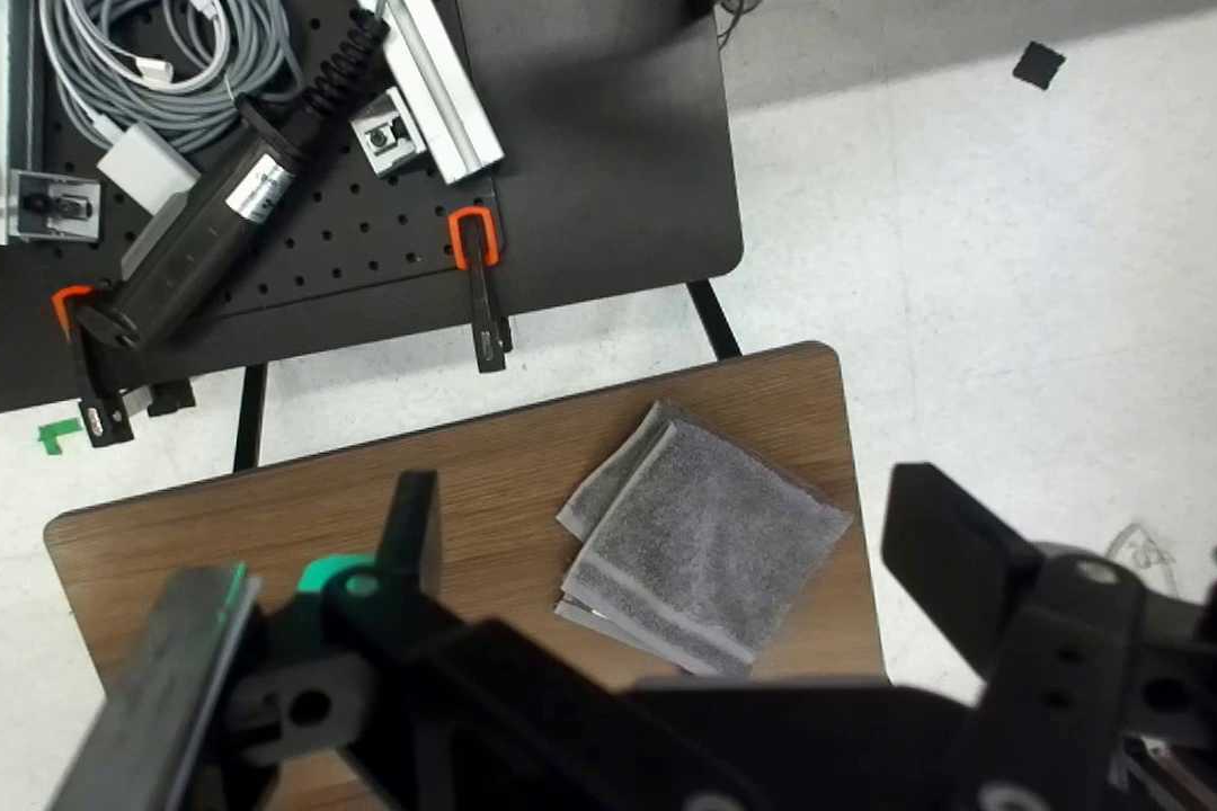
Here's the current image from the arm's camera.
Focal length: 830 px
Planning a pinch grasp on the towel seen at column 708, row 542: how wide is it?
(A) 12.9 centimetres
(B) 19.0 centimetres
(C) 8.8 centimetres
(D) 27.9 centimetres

B

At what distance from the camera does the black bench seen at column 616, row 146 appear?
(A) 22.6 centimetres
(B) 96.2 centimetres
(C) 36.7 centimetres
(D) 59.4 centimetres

D

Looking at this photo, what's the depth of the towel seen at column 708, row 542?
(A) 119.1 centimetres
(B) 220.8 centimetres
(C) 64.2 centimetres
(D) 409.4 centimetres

C

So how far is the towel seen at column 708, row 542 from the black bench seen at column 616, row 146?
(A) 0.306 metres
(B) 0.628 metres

A

